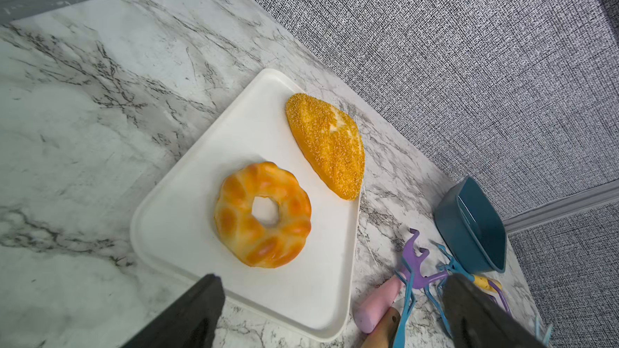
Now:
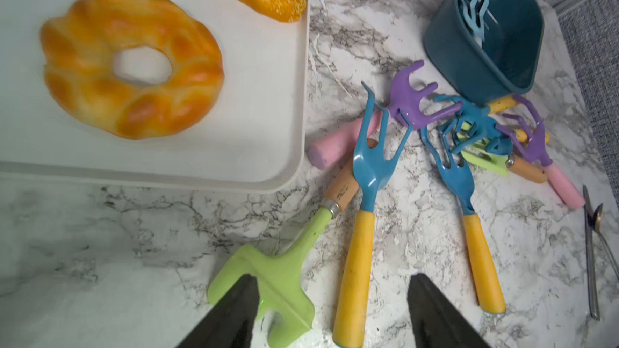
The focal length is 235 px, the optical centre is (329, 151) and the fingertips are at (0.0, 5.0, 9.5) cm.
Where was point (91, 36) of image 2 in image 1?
[253, 189]
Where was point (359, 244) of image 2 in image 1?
out of view
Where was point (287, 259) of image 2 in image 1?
out of view
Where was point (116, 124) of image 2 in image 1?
[249, 253]
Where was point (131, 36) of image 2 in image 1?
[269, 192]
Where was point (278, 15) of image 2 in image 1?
[343, 195]
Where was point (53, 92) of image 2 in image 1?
[219, 220]
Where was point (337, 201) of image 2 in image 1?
out of view
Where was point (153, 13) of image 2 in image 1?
[284, 181]
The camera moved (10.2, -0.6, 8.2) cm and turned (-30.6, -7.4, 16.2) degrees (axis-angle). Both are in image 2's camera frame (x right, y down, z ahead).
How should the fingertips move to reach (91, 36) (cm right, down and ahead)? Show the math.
In image 1: (253, 189)
Lens distortion: small
With the camera's turn undone = (253, 189) rotated by (30.6, 7.4, -16.2) degrees = (279, 78)
Parallax in x = 279 - 91 = 188 px
Pixels from centre = 279 - 329 = -50 px
Depth = (focal length · move right - pixels from centre · move ahead) / parallax = (235 · 10.2 - (-50) · 8.2) / 188 = (2397 - (-410)) / 188 = 2807 / 188 = 14.9 cm
Right of the camera ≈ -15.1 cm
Down from the camera ≈ -6.9 cm
From the fingertips = (right, down, depth) - fingertips = (-15.1, -6.9, 14.9) - (0.0, 5.0, 9.5) = (-15.1, -11.9, 5.4) cm
Between the fingers? no
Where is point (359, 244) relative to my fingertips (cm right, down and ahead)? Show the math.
In image 1: out of view, so can't triangulate
Depth by eye ≈ 19.8 cm
Right of the camera ≈ 2.5 cm
Down from the camera ≈ 7.3 cm
From the fingertips = (right, down, depth) - fingertips = (2.5, 7.3, 19.8) - (0.0, 5.0, 9.5) = (2.5, 2.3, 10.3) cm
Between the fingers? no
